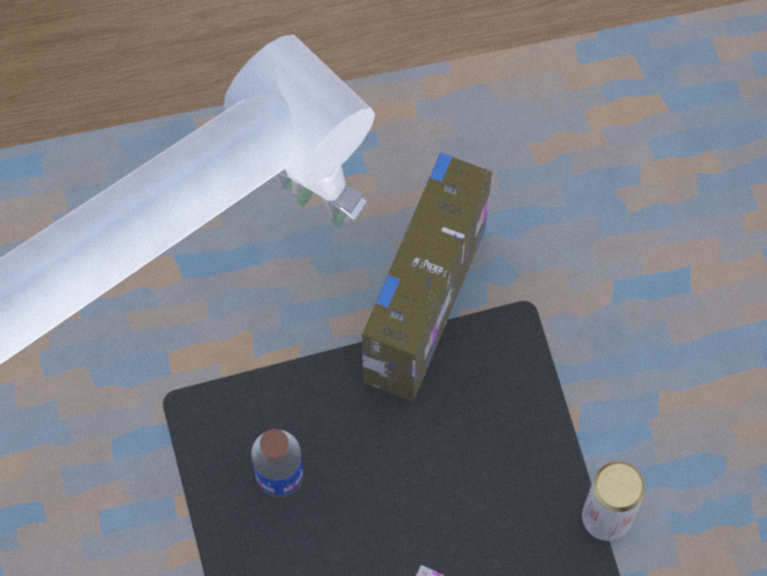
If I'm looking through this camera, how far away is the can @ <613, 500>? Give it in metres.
2.17 m
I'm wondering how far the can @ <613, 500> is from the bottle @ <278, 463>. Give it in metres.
0.34 m
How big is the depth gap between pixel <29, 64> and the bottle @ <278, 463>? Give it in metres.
1.11 m
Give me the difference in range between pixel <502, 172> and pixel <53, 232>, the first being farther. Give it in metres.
0.69 m
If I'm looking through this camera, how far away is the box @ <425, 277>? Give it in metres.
2.22 m
